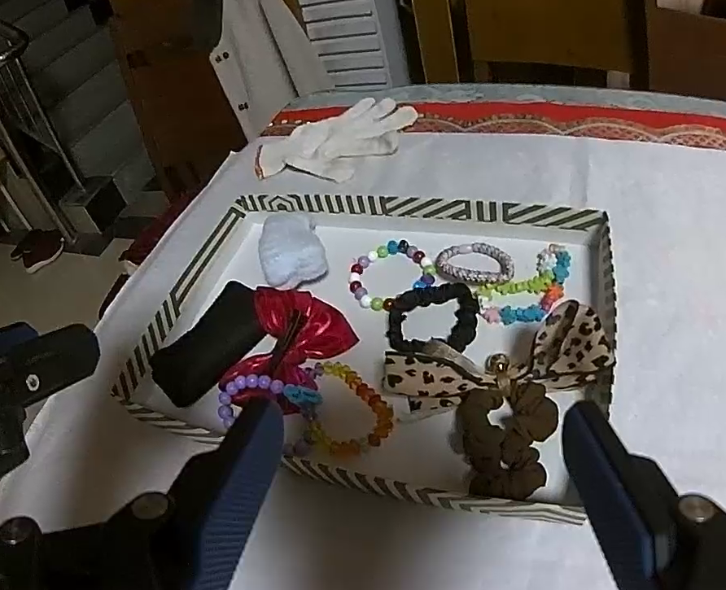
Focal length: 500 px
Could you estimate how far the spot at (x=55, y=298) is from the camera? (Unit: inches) about 72.8 inches
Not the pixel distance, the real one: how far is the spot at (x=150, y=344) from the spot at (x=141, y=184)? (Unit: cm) about 220.1 centimetres
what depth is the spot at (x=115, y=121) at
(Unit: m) about 2.278 metres
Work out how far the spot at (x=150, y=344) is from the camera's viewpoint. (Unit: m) about 0.371 metres
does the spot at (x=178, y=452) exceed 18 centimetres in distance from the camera yes
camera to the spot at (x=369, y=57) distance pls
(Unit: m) about 1.102 metres
